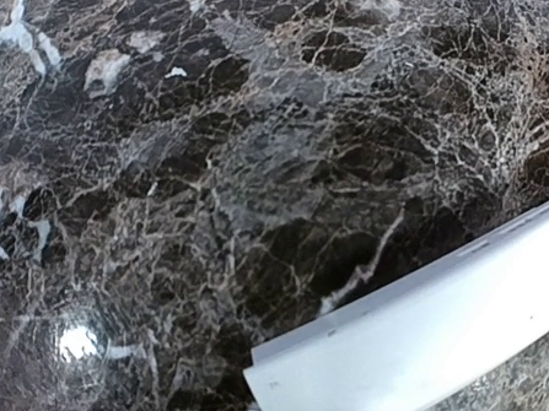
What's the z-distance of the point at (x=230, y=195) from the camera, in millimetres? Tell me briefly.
Looking through the camera, the point at (x=230, y=195) is about 115 mm away.

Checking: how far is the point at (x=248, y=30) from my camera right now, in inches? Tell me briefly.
The point at (x=248, y=30) sits 4.8 in from the camera.

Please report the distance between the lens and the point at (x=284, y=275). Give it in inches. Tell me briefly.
From the viewpoint of this photo, the point at (x=284, y=275) is 4.5 in away.

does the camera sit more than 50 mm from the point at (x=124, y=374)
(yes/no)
Yes.

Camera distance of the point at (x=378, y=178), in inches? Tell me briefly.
Measured from the camera, the point at (x=378, y=178) is 4.7 in away.

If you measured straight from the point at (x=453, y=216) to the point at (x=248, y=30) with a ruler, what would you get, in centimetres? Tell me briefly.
The 3D distance between the point at (x=453, y=216) and the point at (x=248, y=30) comes to 8.5 cm.

